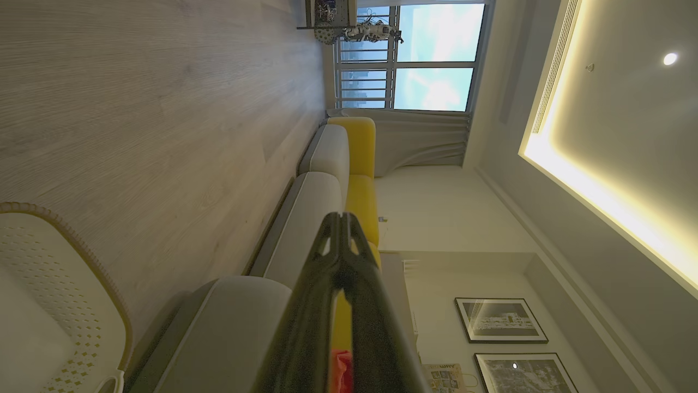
**Question:** Pixel (x=358, y=156) further away than pixel (x=302, y=224)? Reply YES or NO.
**Answer:** YES

**Question:** Need depth of pixel (x=586, y=90) from the camera.
**Answer:** 2.55 metres

**Question:** How far off is pixel (x=238, y=75) from whoever took this picture?
**Answer:** 1.09 metres

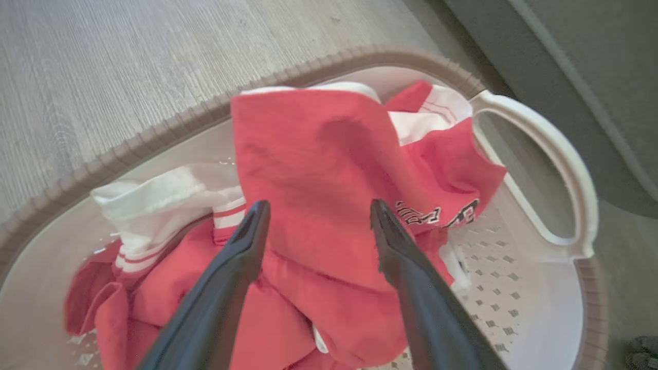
**Question:** Pixel (x=234, y=263) further away than the basket at (x=153, y=136)? Reply YES or NO.
**Answer:** NO

**Question:** Need depth of pixel (x=362, y=155) from the camera.
**Answer:** 0.11 metres

**Question:** How far off is the clothing at (x=308, y=144) from whoever took this picture?
**Answer:** 0.10 metres

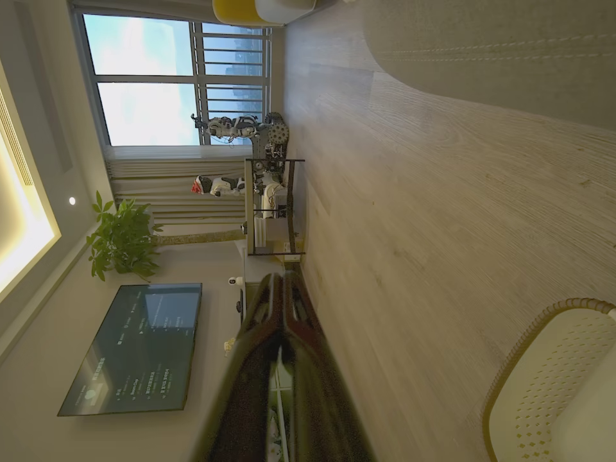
**Question:** The wall screen at (x=138, y=346) further away than pixel (x=210, y=52)? Reply YES or NO.
**Answer:** NO

**Question:** Need depth of pixel (x=393, y=190) from the camera.
**Answer:** 1.09 metres

**Question:** How far off is pixel (x=181, y=332) from whoever took this picture?
**Answer:** 2.48 metres

